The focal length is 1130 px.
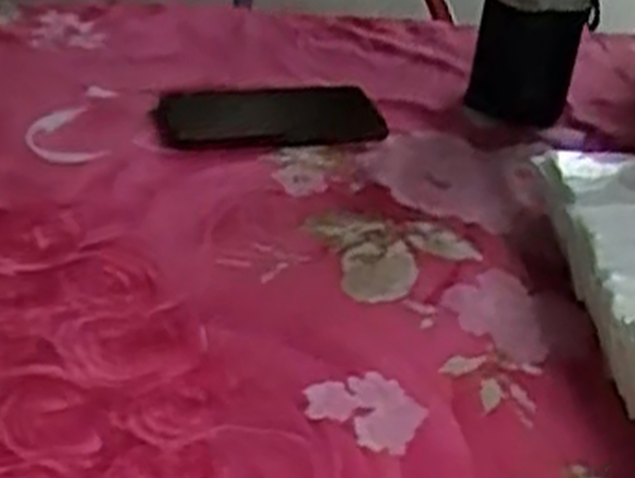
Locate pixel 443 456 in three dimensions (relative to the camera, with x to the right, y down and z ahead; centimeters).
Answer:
(6.3, 11.0, 56.8)

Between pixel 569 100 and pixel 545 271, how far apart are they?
0.215 meters

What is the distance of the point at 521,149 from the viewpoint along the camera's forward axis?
32.57 inches

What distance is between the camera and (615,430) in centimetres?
59.6

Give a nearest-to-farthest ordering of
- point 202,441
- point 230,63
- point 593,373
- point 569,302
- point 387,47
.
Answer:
point 202,441 < point 593,373 < point 569,302 < point 230,63 < point 387,47

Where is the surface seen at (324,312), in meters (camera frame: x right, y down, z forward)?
(0.004, 0.042, 0.655)

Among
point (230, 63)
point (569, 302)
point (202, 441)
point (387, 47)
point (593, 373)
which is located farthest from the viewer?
point (387, 47)

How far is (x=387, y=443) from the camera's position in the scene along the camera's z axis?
569mm

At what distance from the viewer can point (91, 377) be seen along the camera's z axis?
1.900ft

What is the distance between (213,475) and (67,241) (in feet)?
0.656

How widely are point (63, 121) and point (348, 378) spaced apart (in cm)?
30.7

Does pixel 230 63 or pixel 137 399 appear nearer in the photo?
pixel 137 399

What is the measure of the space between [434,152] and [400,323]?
0.198 meters

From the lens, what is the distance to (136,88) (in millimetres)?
850

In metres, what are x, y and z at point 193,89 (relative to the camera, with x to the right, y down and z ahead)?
(-0.090, -0.108, 0.816)

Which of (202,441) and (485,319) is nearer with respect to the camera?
(202,441)

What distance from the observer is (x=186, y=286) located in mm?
646

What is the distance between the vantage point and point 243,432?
56.1 centimetres

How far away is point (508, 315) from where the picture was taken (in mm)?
660

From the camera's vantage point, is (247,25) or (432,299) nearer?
(432,299)

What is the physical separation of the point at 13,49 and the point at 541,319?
0.461 metres

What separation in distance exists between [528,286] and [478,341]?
0.243ft

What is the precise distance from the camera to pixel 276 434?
1.850ft
